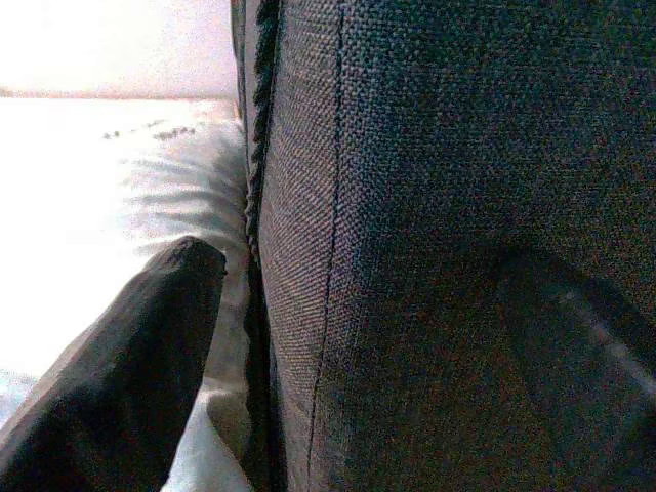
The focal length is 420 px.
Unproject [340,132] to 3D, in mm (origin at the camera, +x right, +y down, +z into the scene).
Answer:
(2, -22, 82)

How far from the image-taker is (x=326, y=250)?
0.097 meters

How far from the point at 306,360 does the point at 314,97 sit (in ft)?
0.243

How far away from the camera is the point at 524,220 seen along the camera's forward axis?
92mm

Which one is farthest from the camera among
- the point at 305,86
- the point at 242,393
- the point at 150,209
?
the point at 150,209

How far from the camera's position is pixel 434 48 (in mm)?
71

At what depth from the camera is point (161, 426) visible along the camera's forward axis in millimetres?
68

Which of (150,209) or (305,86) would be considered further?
(150,209)

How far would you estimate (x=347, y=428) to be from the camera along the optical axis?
12.9 centimetres

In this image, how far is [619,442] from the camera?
0.206 feet

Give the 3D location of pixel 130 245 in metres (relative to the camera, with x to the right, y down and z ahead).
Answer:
(-0.138, 0.001, 0.291)

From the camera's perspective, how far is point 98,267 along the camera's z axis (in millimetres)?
263

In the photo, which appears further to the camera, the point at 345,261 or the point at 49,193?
the point at 49,193

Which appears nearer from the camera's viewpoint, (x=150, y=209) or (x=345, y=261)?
(x=345, y=261)

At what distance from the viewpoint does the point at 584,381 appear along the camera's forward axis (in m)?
0.070

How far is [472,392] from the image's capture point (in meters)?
0.121

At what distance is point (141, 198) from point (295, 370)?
0.933 feet

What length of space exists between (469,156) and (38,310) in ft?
0.793

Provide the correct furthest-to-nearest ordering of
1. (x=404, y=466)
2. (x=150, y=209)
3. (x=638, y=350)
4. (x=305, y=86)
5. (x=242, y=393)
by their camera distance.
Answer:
(x=150, y=209) → (x=242, y=393) → (x=404, y=466) → (x=305, y=86) → (x=638, y=350)

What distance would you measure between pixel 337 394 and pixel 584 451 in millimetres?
67

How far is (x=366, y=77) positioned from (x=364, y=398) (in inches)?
3.39

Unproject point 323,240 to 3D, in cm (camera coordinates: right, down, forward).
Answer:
(-0.1, -0.1, 9.6)

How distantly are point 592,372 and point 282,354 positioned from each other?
9.0cm
